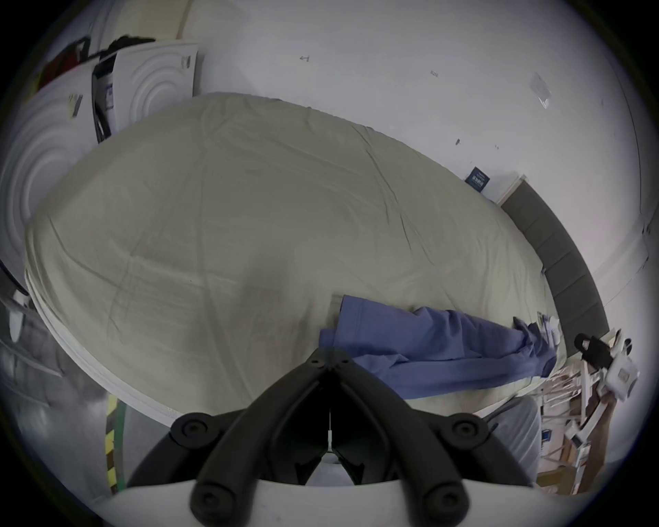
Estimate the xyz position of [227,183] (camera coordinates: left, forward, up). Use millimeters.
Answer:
(162, 265, 128)

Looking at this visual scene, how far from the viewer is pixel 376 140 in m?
0.67

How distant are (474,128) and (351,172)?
1095 mm

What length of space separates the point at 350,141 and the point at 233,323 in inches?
24.17

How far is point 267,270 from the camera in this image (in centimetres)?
21.0

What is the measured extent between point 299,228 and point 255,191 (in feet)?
0.32

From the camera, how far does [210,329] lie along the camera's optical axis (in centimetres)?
15.5

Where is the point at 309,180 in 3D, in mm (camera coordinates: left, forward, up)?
(36, 329, 150)

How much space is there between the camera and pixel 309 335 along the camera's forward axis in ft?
0.61

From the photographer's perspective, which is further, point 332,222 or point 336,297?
point 332,222

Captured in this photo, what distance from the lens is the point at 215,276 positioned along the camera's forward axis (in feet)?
0.61

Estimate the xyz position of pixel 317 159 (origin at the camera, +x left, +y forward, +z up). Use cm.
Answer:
(2.7, 38.8, 23.1)

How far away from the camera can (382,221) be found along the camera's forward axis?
1.093 ft

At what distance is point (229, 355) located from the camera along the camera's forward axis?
0.15 metres

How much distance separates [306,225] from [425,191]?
418 millimetres

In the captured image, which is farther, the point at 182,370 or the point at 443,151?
the point at 443,151

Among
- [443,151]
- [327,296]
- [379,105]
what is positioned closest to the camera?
[327,296]

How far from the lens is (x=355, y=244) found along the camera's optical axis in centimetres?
27.8

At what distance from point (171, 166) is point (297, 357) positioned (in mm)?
377

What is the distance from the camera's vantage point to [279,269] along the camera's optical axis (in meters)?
0.22

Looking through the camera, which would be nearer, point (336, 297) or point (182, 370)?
point (182, 370)

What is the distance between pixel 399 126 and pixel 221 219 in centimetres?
110.7

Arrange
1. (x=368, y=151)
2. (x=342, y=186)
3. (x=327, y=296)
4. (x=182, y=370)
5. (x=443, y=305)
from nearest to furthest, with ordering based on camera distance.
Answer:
1. (x=182, y=370)
2. (x=327, y=296)
3. (x=443, y=305)
4. (x=342, y=186)
5. (x=368, y=151)
